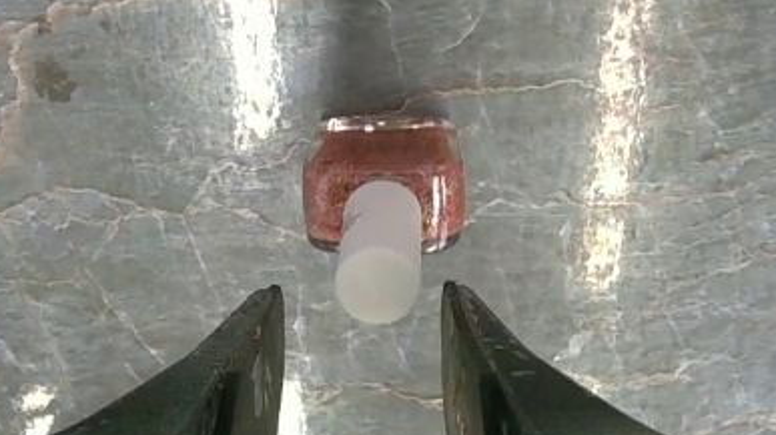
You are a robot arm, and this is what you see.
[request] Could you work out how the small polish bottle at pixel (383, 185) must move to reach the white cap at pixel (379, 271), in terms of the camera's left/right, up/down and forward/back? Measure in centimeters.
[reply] Left 0.1 centimeters, down 1.6 centimeters and back 2.4 centimeters
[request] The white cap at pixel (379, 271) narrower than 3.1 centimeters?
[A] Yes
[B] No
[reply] A
